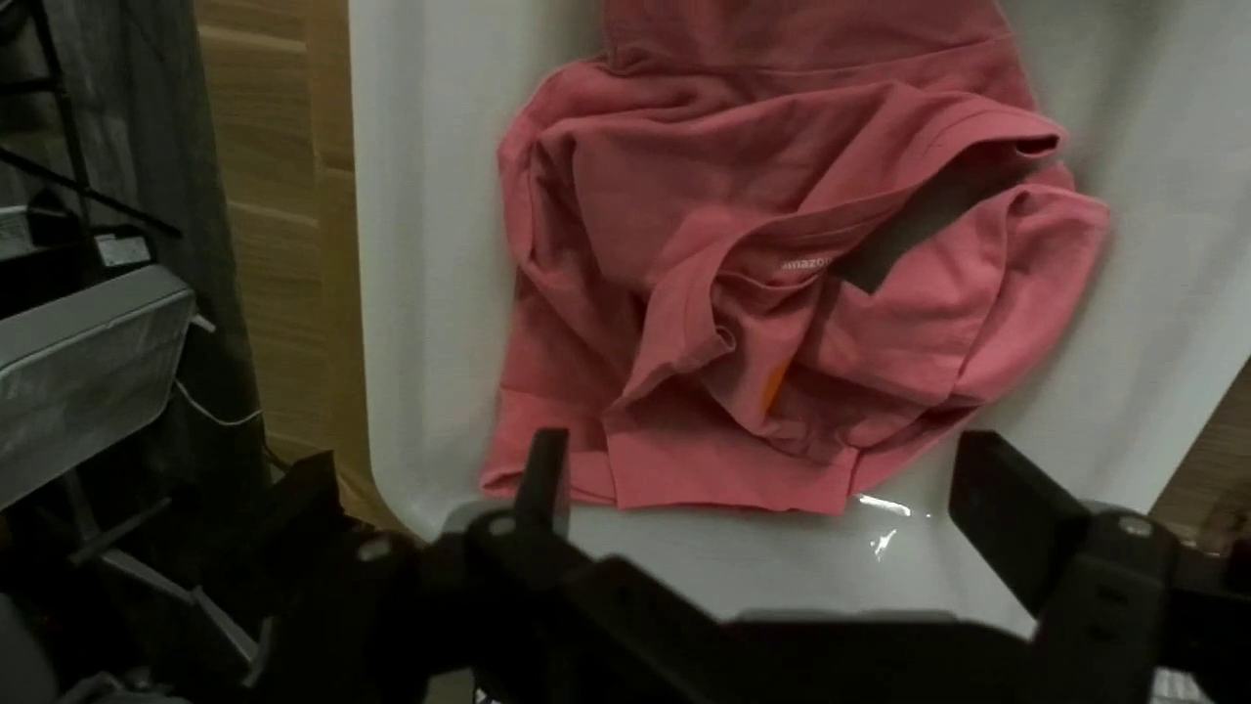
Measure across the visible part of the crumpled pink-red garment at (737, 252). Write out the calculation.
True size ≈ 22.4 cm
Edges: (509, 245), (1095, 263)
Size in the image = sqrt((1095 - 509)^2 + (263 - 245)^2) = 586 px
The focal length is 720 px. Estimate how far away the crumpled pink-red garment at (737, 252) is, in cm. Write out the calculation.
Depth = focal length * true size / size in the image = 720 * 22.4 / 586 = 27.5 cm
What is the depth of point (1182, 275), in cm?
21.9
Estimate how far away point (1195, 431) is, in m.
0.204
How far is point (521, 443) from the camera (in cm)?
36.0
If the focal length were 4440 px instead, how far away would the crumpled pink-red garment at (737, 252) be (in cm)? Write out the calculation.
Depth = focal length * true size / size in the image = 4440 * 22.4 / 586 = 169.7 cm
